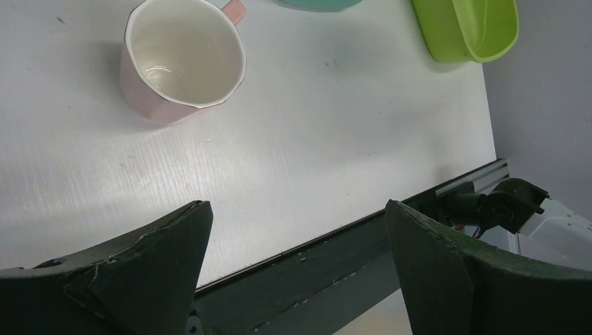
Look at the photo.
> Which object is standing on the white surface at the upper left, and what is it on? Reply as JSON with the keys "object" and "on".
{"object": "pink mug", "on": "white tabletop"}
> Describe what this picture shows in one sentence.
A wrist camera looks past two dark gripper fingers at a white tabletop holding a pink mug with a white inside, a partly visible teal item and a bright green container, with dark equipment by the table's edge.
> whats the distance gripper tips -> the mug at 183,59
[centimetres] Just the number.
21.5
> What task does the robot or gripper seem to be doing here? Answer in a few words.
Possibly reaching for tableware
